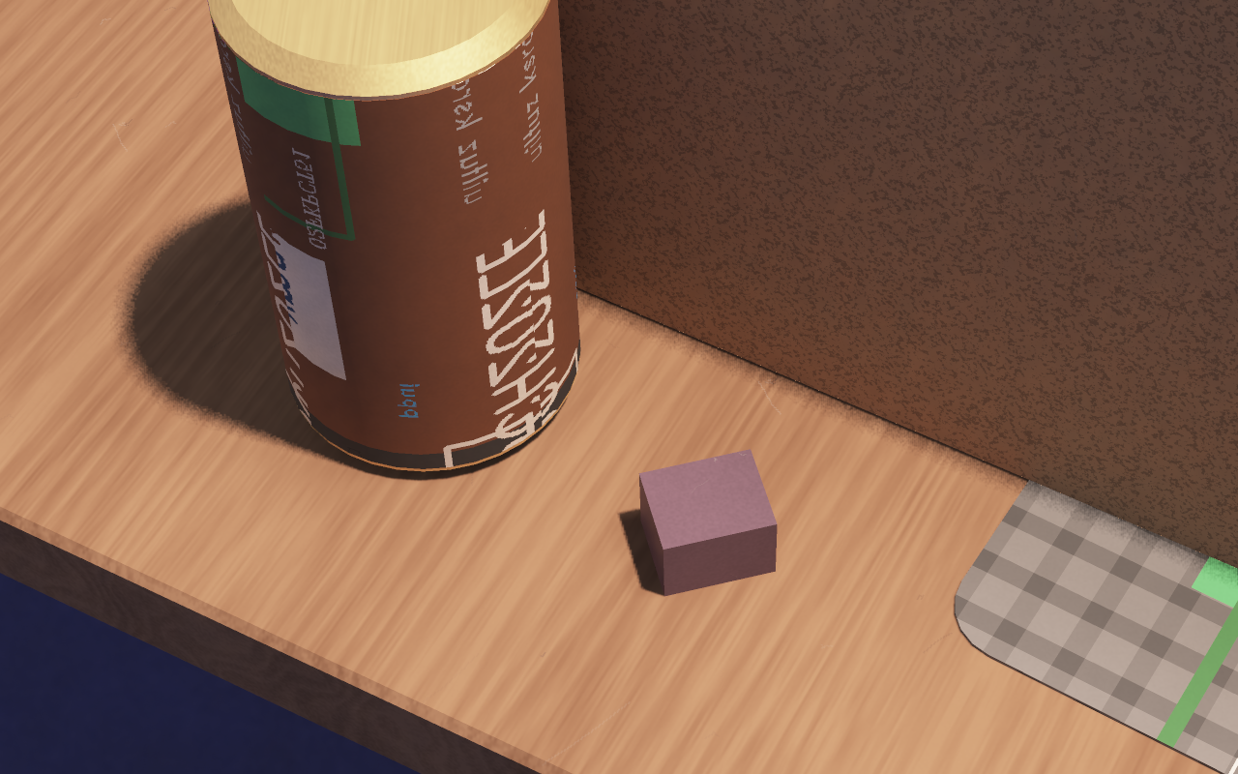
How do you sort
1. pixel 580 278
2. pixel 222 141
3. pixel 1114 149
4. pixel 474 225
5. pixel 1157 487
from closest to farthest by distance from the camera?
pixel 1114 149 → pixel 474 225 → pixel 1157 487 → pixel 580 278 → pixel 222 141

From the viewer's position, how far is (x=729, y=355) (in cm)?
56.7

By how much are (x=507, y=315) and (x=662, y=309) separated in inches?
2.50

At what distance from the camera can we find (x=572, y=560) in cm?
53.3

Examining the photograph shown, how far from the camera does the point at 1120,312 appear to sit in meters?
0.49

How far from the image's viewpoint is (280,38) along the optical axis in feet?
1.51

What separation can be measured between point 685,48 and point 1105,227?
91 millimetres

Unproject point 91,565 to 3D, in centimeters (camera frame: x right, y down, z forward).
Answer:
(-11.3, 3.8, 54.0)

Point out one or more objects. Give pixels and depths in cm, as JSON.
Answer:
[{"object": "block", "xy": [708, 522], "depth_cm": 51.7}]

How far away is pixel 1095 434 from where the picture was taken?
51.9 centimetres

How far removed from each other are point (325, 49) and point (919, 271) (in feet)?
0.43

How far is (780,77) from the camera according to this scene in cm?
49.1

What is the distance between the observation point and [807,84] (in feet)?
1.60

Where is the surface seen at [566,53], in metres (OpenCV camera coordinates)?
(-0.011, -0.069, 0.521)

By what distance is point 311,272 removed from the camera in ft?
1.64

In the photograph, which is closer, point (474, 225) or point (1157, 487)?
point (474, 225)

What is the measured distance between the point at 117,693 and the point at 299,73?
0.87 m

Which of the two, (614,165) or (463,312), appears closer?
(463,312)
